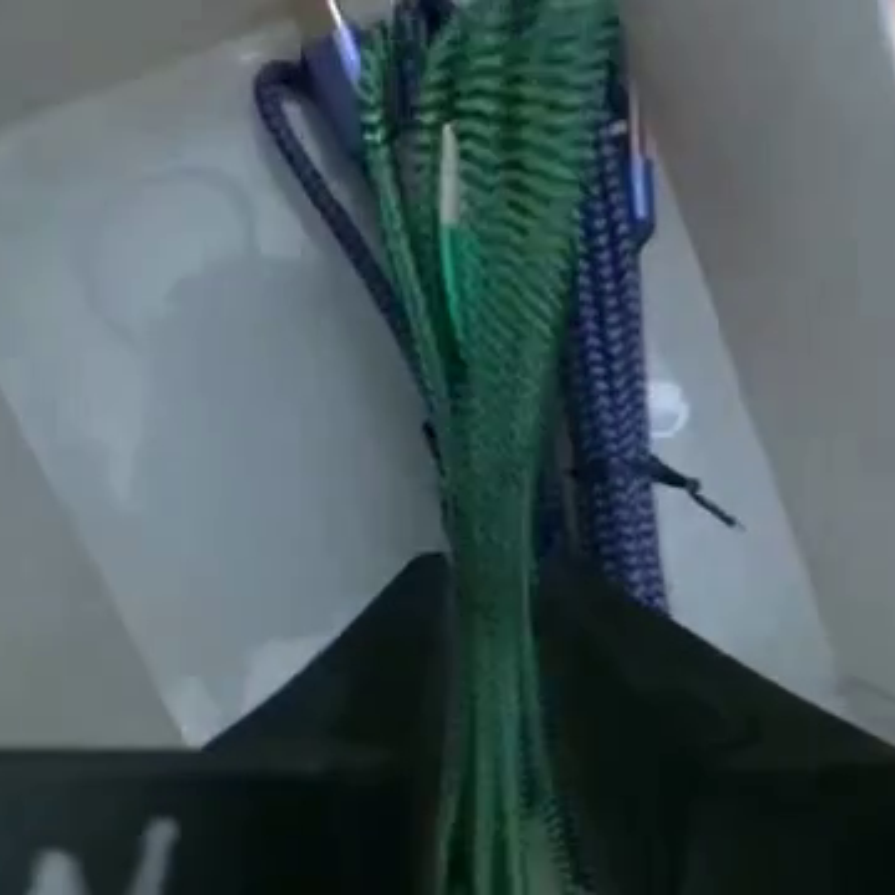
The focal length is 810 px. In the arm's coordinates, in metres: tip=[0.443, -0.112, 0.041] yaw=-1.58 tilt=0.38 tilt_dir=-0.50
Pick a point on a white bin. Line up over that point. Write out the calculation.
White bin: pixel (26, 508)
Going straight down, the gripper lands at: (440, 553)
Gap right in the picture ≈ -0.072 m
Gap up in the picture ≈ 0.010 m
Picture right, in the arm's axes = (cos(yaw), sin(yaw)) = (cos(-1.58), sin(-1.58)) = (-0.009, -1.000)
Picture up, in the arm's axes = (-sin(yaw), cos(yaw)) = (1.000, -0.009)
Move = gap right × picture right + gap up × picture up = -0.072 × (-0.009, -1.000) + 0.010 × (1.000, -0.009) = (0.011, 0.072) m
Target = tip + move = (0.443, -0.112) + (0.011, 0.072) = (0.454, -0.040) m
Distance to move = √(0.011² + 0.072²) = 0.073 m
Lined up before the move (within 0.02 m)? 0.073 ≥ 0.02, so no
